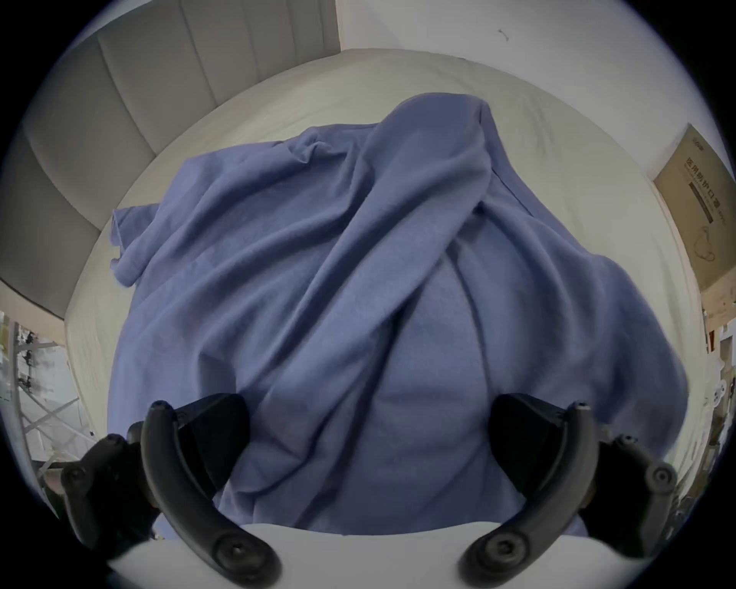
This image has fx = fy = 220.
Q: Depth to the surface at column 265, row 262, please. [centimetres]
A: 9.1 centimetres.
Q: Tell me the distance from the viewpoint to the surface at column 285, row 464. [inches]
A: 2.6 inches.
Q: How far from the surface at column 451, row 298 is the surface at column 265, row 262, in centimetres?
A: 8.3 centimetres.
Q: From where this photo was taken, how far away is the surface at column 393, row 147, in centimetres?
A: 9.5 centimetres.
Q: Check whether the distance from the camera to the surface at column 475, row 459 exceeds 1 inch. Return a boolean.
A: True
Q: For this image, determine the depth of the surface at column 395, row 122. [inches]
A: 3.7 inches.
